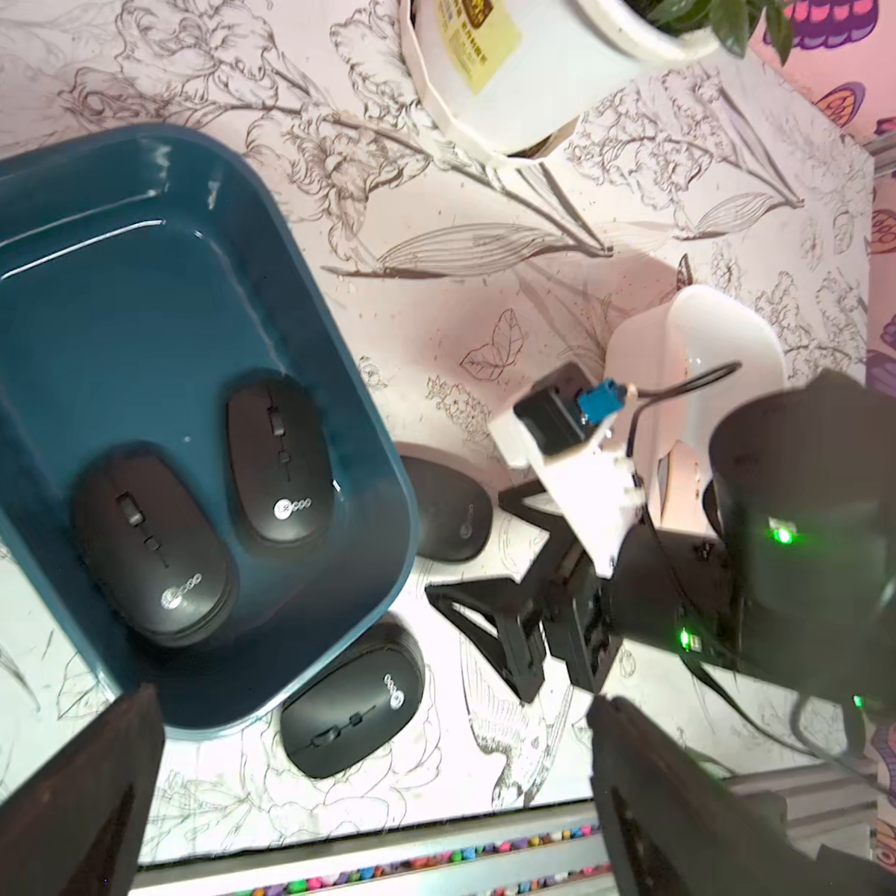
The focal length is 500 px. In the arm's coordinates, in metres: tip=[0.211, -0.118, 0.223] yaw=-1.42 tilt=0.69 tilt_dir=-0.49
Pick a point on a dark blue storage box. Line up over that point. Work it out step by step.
Dark blue storage box: at (89, 281)
Spot straight below the gripper: (219, 568)
Gap right in the picture ≈ -0.064 m
Gap up in the picture ≈ 0.140 m
Picture right, in the arm's axes = (cos(yaw), sin(yaw)) = (cos(-1.42), sin(-1.42)) = (0.150, -0.989)
Picture up, in the arm's axes = (-sin(yaw), cos(yaw)) = (0.989, 0.150)
Move = gap right * picture right + gap up * picture up = -0.064 * (0.150, -0.989) + 0.140 * (0.989, 0.150) = (0.129, 0.084) m
Goal = tip + move = (0.211, -0.118) + (0.129, 0.084) = (0.340, -0.034) m
Distance to move = sqrt(0.129^2 + 0.084^2) = 0.154 m
Lined up to begin with (within 0.02 m)? 0.154 >= 0.02, so no
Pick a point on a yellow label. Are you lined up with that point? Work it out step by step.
Yellow label: at (473, 42)
Spot straight below the gripper: (219, 568)
Gap right in the picture ≈ 0.138 m
Gap up in the picture ≈ 0.291 m
Picture right, in the arm's axes = (cos(yaw), sin(yaw)) = (cos(-1.42), sin(-1.42)) = (0.150, -0.989)
Picture up, in the arm's axes = (-sin(yaw), cos(yaw)) = (0.989, 0.150)
Move = gap right * picture right + gap up * picture up = 0.138 * (0.150, -0.989) + 0.291 * (0.989, 0.150) = (0.308, -0.093) m
Goal = tip + move = (0.211, -0.118) + (0.308, -0.093) = (0.519, -0.211) m
Distance to move = sqrt(0.308^2 + (-0.093)^2) = 0.322 m
Lined up (within 0.02 m)? 0.322 >= 0.02, so no
